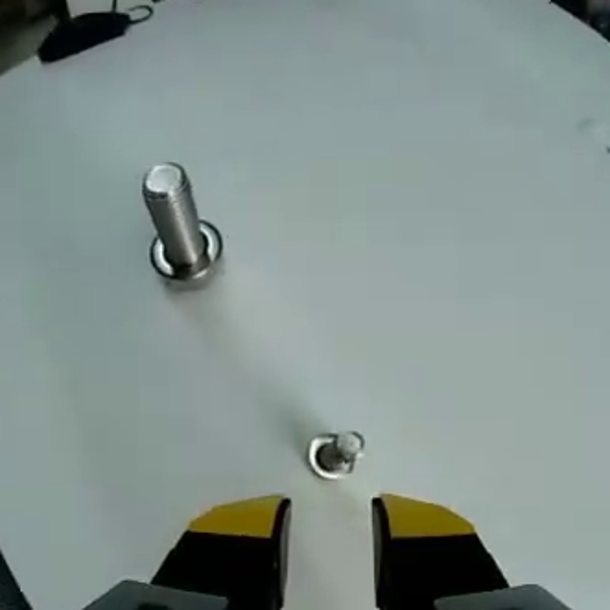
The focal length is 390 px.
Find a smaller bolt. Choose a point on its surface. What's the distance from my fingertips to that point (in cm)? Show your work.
Where the fingertips would meet: pixel (344, 487), depth: about 12.8 cm
Smaller bolt: pixel (336, 454), depth: about 16.7 cm
Ahead = object depth - fingertip depth = 16.7 - 12.8 = 3.9 cm
Right of the fingertips: about -0.1 cm
Down from the fingertips: about 0.0 cm
Straight-line distance = sqrt(ahead^2 + right^2 + down^2) = sqrt(3.9^2 + (-0.1)^2 + 0.0^2) = 3.9 cm
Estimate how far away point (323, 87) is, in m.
0.278
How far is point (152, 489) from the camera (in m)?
0.159
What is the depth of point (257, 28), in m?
0.321
